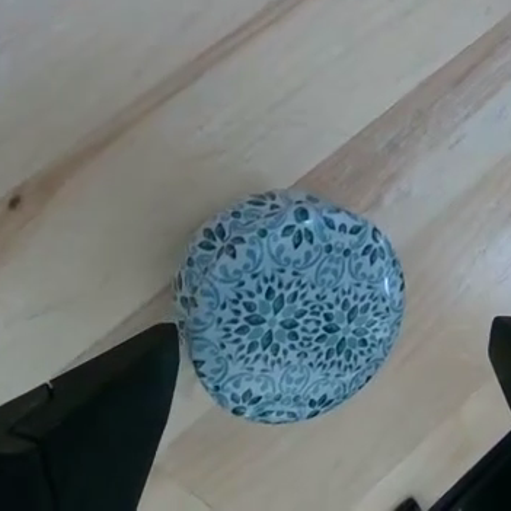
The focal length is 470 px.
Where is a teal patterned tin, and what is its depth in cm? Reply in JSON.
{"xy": [290, 303], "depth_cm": 11.8}
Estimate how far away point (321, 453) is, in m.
0.19
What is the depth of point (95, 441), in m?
0.07
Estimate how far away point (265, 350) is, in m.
0.12
